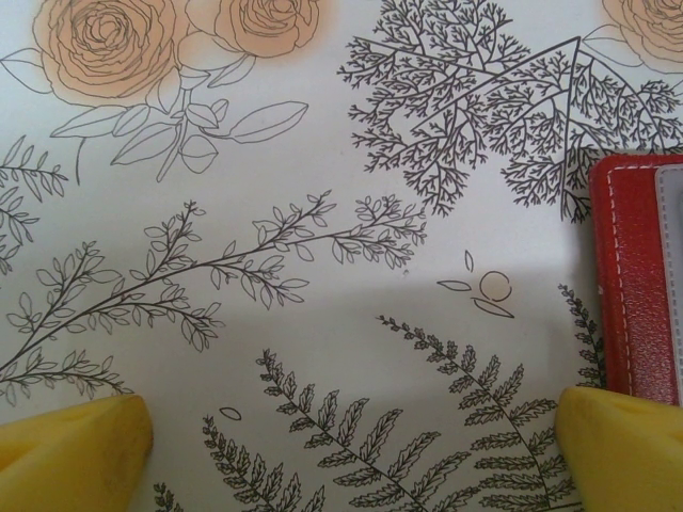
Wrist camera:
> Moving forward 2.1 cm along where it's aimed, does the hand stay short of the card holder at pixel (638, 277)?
No.
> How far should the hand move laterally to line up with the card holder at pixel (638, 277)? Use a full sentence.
The off-center distance of the card holder at pixel (638, 277) from the gripper centerline is 6.2 cm right.
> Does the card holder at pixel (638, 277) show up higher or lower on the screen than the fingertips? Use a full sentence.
In the picture, the card holder at pixel (638, 277) appears higher than the fingertips.
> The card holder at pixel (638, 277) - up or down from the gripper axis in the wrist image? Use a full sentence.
For pointing at the card holder at pixel (638, 277), the required shift in the wrist image is up.
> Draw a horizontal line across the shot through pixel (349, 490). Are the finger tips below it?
No.
